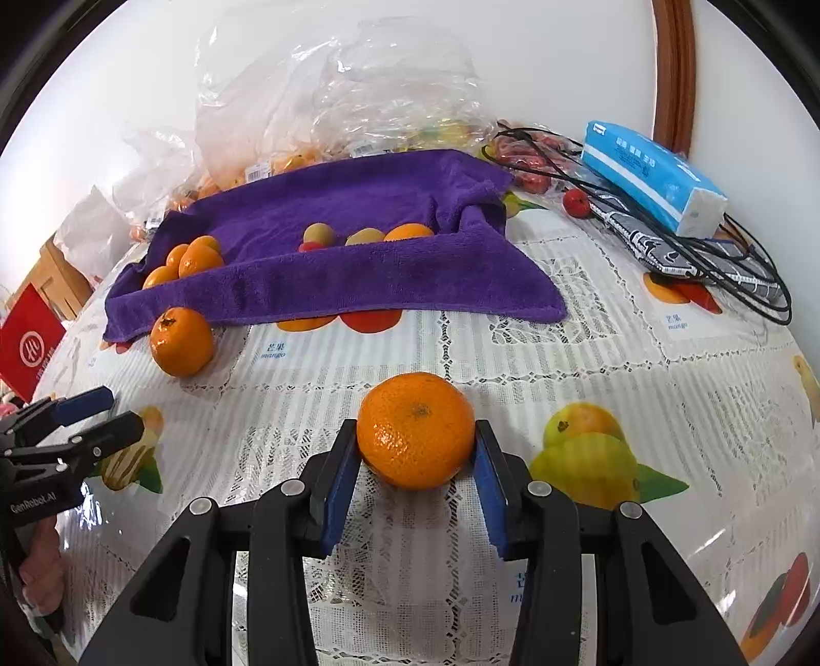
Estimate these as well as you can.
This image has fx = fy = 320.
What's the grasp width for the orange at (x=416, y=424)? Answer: 4.0cm
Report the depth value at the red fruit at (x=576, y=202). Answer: 23.5cm
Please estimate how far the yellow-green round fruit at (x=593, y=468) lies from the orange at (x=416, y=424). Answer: 7.8cm
